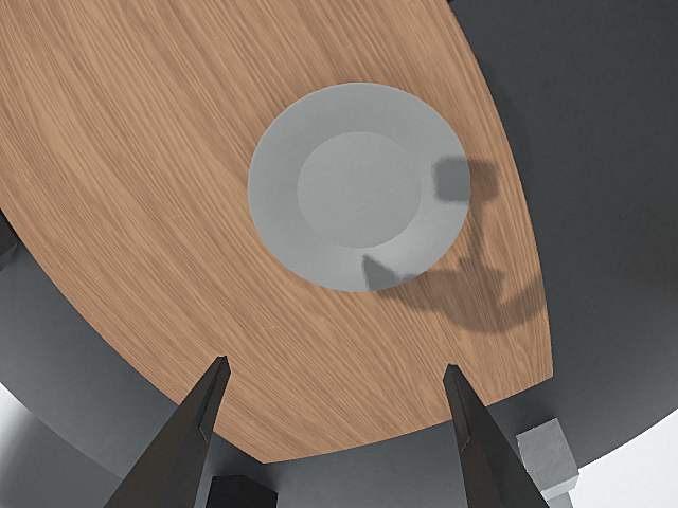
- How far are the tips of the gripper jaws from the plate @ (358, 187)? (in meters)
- Around 0.220 m to the plate @ (358, 187).
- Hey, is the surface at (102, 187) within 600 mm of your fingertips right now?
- Yes.
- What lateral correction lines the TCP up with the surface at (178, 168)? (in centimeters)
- 17.4 cm left, approximately.
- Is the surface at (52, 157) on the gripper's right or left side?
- That's left.
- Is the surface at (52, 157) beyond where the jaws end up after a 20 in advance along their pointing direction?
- No.
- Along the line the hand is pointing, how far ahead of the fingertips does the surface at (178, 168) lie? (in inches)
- 8.7 in.
